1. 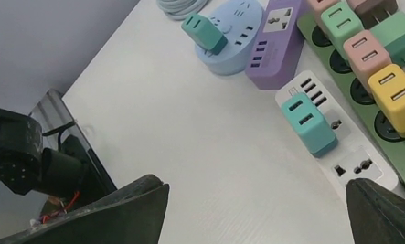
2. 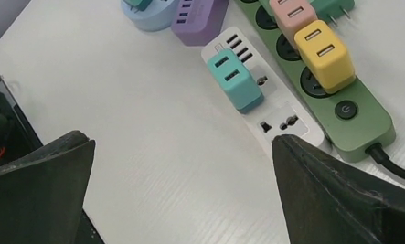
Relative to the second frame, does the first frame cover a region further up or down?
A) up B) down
A

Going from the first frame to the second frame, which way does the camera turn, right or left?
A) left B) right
B

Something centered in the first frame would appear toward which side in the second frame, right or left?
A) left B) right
A

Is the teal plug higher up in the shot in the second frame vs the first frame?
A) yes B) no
A

